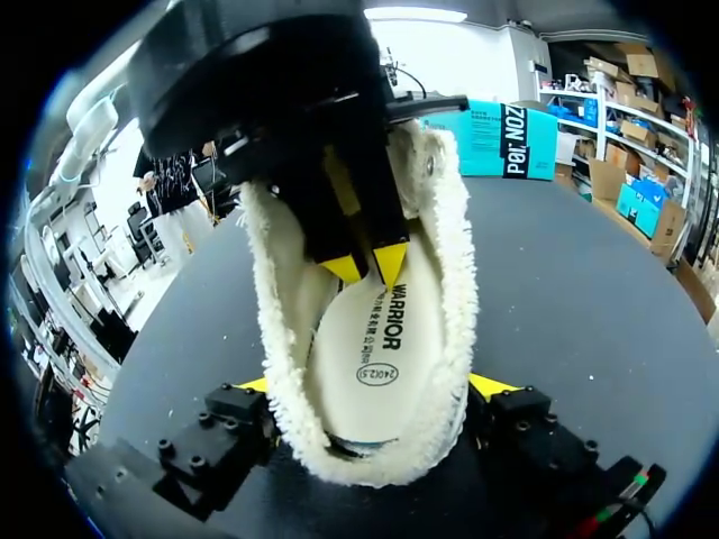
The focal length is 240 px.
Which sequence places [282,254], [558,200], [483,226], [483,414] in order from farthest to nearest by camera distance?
[558,200] → [483,226] → [282,254] → [483,414]

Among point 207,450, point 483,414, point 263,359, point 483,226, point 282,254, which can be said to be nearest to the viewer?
point 207,450

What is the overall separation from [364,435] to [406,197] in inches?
4.67

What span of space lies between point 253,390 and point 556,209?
382 millimetres

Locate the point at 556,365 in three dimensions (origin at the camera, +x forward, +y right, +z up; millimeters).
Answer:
(100, 104, -45)

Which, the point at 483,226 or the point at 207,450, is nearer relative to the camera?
the point at 207,450

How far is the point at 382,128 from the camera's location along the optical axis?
8.6cm

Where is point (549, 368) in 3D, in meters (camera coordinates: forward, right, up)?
(0.100, 0.098, -0.046)

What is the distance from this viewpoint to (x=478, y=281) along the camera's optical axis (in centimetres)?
16.3

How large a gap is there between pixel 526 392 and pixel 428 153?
113mm

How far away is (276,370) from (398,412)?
0.145ft

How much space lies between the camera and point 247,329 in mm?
156

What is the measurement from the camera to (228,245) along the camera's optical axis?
0.933ft

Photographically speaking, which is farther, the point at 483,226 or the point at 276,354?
the point at 483,226

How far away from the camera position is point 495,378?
105mm

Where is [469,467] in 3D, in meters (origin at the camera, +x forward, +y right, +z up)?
(0.074, 0.041, -0.078)

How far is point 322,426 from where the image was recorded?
0.070 m

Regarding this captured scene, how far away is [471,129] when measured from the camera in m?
0.309

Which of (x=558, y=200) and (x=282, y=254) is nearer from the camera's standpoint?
(x=282, y=254)

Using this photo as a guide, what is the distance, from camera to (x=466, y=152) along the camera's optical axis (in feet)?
1.110

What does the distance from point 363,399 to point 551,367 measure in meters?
0.106

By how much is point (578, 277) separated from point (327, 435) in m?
0.215

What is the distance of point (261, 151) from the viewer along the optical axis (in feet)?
0.274
